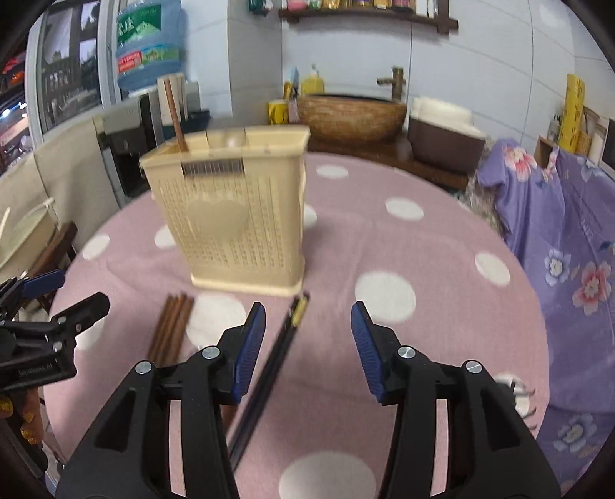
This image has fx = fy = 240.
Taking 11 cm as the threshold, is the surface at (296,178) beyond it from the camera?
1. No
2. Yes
2
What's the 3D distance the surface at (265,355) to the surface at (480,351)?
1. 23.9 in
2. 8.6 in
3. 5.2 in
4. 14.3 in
2
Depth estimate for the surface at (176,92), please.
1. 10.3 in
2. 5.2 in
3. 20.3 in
3
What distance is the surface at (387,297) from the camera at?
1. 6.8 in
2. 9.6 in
2
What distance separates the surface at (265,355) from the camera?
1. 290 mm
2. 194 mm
2
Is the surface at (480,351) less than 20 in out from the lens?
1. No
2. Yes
2
